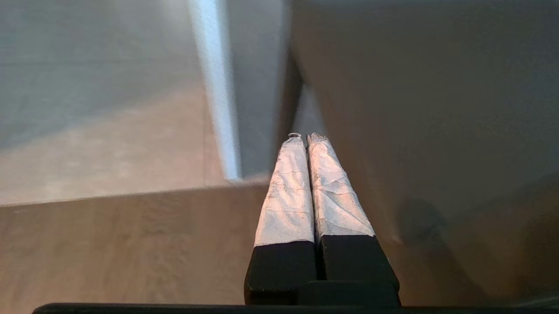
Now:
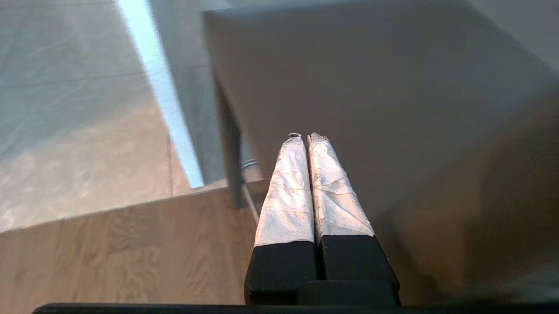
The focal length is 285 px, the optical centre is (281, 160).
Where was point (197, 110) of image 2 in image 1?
[236, 102]
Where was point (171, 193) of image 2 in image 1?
[205, 183]
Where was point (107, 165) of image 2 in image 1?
[145, 147]
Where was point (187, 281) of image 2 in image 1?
[215, 274]
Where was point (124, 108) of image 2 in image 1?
[165, 93]
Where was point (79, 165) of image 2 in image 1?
[119, 145]
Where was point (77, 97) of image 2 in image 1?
[122, 77]
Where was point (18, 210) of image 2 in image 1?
[61, 184]
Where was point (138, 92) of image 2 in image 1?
[180, 77]
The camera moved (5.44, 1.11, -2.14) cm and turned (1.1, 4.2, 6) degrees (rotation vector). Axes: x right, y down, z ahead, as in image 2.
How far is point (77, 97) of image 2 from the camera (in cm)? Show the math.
Same point in image 1: (122, 77)
Lens distortion: small
With the camera's turn undone = (122, 77) rotated by (-1.1, -4.2, -6) degrees = (86, 98)
Shift in x = 86 − 77 = 9 px, too small to triangulate
Depth ≈ 109.3 cm
